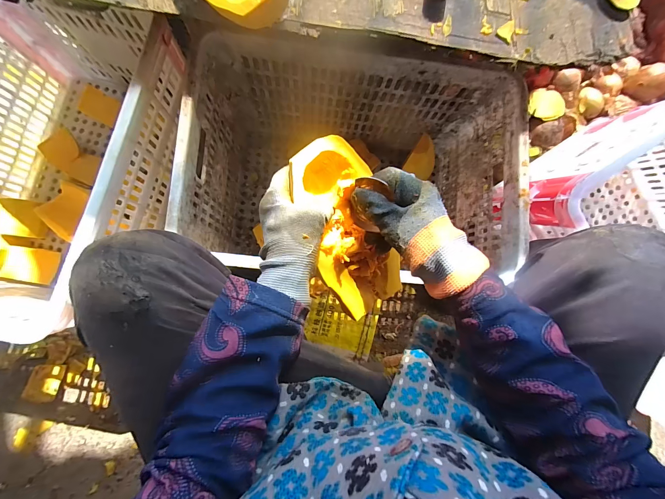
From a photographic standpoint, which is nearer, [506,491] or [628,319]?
[506,491]

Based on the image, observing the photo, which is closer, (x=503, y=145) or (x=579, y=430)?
(x=579, y=430)

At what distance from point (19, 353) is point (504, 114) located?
1036 mm

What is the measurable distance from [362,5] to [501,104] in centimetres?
29.3

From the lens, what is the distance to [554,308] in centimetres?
30.3

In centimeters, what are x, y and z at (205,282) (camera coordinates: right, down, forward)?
(-12.6, 3.3, 29.7)

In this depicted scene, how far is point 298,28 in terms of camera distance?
1.236 feet

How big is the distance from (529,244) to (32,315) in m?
0.748

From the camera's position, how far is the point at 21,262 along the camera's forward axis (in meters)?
0.592

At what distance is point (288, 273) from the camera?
0.889ft

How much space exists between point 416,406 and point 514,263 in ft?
0.965

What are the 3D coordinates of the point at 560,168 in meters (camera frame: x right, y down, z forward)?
(0.406, -0.145, 0.534)

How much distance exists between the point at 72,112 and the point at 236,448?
81.3cm

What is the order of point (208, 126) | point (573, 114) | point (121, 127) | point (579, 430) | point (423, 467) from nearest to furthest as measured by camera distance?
point (423, 467), point (579, 430), point (121, 127), point (208, 126), point (573, 114)

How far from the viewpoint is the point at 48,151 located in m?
0.631

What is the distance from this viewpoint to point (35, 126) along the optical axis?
61.6cm

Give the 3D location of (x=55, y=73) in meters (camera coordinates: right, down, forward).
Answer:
(-0.576, -0.366, 0.624)

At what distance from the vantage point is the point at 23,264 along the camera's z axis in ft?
1.959

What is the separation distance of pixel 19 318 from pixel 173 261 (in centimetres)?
33.7

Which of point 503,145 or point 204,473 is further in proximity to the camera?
point 503,145

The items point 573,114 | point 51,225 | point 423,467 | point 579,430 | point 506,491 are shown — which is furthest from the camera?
point 573,114

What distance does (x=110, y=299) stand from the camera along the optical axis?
0.826 feet

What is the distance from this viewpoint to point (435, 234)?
271 mm
